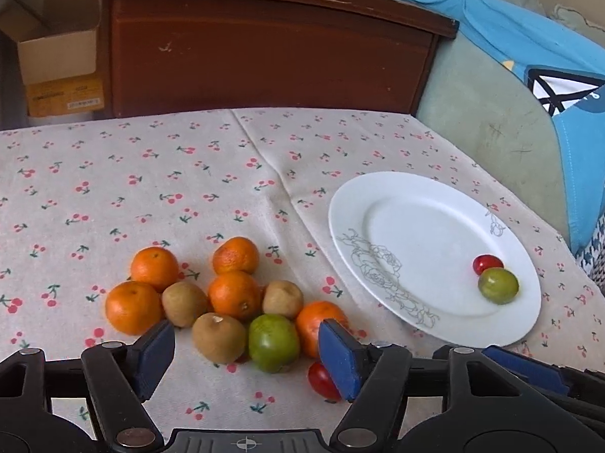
1. Tell me how wide the green round fruit at (274, 342) is. (in centimeters)
2.8
2. Based on this photo, what's the distance between the white round plate at (414, 241) and the cherry-print tablecloth at (156, 190)? (in centimeters)
21.8
3. Tell me which of the green round fruit at (274, 342) and the white round plate at (414, 241) sits nearer to the lens.
green round fruit
